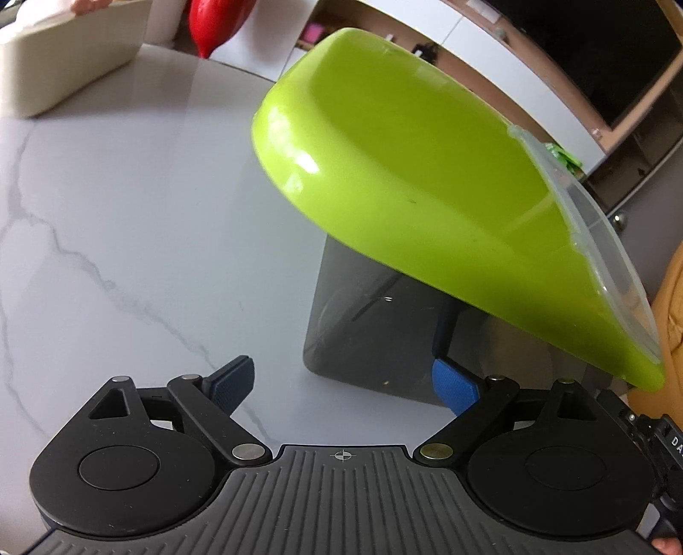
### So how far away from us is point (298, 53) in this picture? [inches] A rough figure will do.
50 in

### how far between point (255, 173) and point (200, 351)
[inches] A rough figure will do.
8 in

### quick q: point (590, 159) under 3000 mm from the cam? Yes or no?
yes

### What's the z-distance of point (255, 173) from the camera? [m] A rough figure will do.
0.31 m

